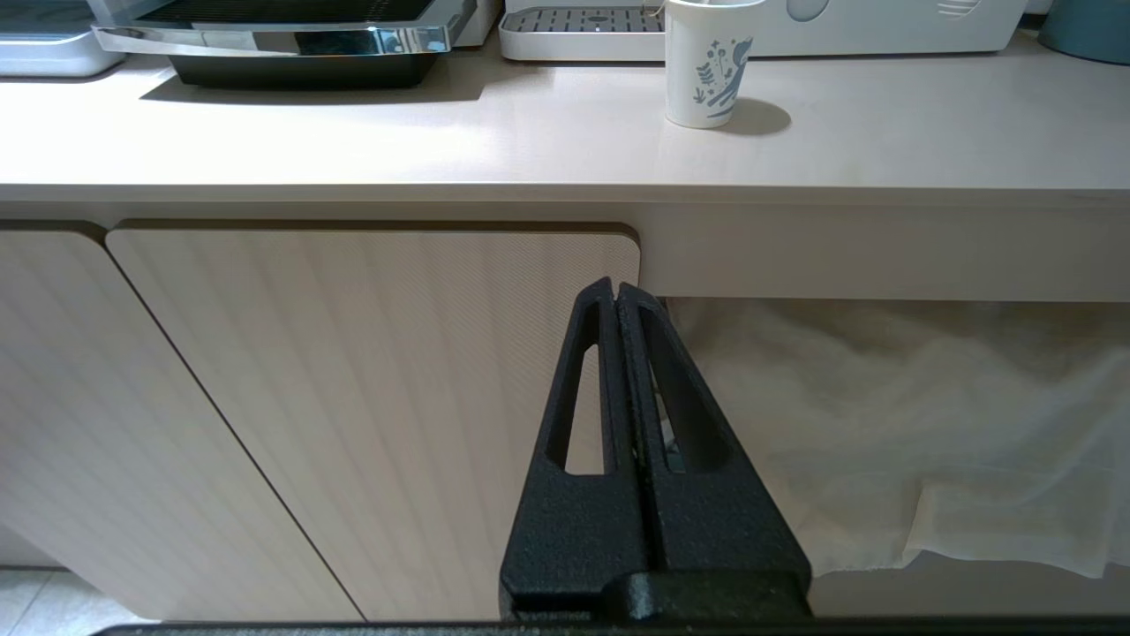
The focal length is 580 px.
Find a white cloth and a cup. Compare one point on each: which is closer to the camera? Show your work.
White cloth: pixel (928, 416), depth ≈ 69.8 cm
Cup: pixel (708, 25), depth ≈ 39.4 cm
Comparison: 39.4 < 69.8
Closer to the camera: cup
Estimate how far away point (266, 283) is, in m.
0.456
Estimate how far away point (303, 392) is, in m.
0.550
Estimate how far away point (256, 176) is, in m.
0.407
